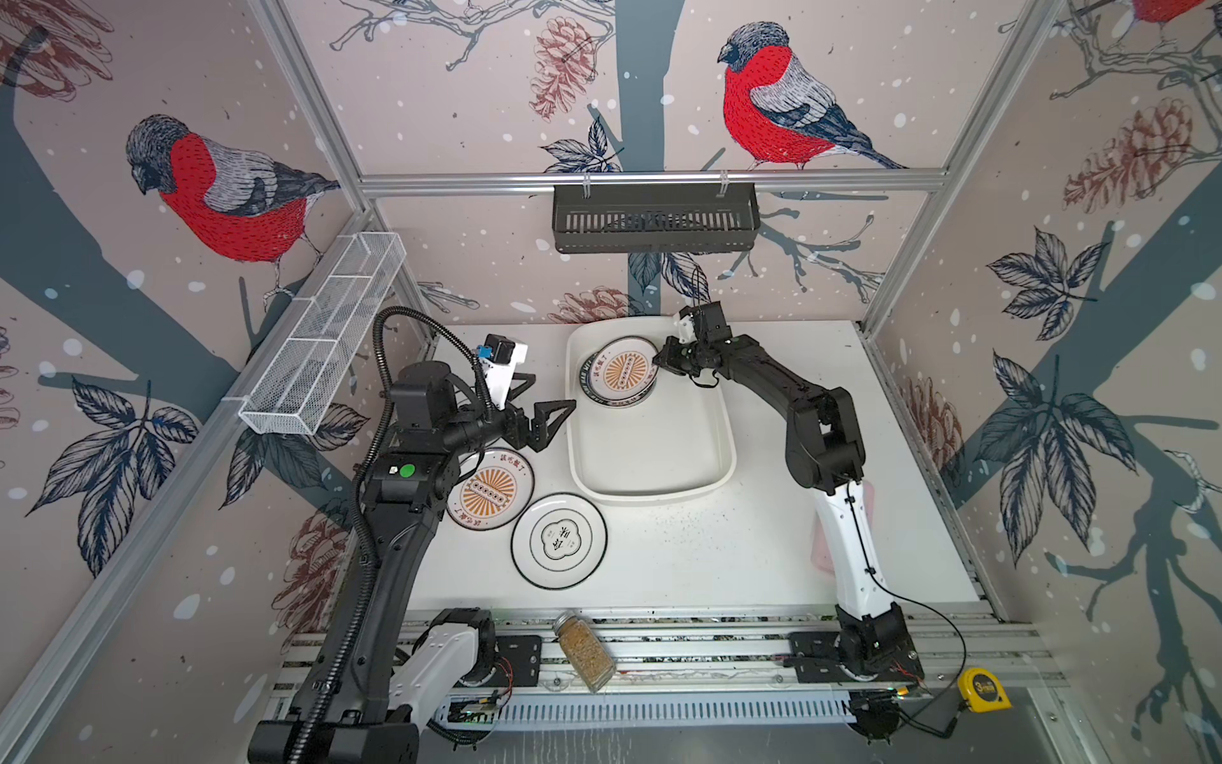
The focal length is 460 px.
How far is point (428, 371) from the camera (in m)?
0.54
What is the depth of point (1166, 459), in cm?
56.4
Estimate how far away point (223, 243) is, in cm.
66.4
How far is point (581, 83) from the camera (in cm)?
84.1
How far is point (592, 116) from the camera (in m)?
0.88
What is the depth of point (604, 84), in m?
0.84
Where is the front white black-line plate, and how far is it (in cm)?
(559, 540), 87.1 cm
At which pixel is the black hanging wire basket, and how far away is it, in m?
(604, 221), 1.080 m
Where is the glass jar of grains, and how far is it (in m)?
(584, 645), 0.723 m
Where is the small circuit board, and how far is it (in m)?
(460, 712), 0.719 m
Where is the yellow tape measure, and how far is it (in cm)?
(980, 690), 69.7 cm
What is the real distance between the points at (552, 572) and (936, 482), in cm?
83.2
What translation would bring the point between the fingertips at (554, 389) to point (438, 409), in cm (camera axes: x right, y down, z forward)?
-10.9, 1.5, -16.0
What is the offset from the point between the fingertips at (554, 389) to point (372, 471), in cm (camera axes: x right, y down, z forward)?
-16.3, 7.8, -20.0
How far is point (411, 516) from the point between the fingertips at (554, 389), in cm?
27.9
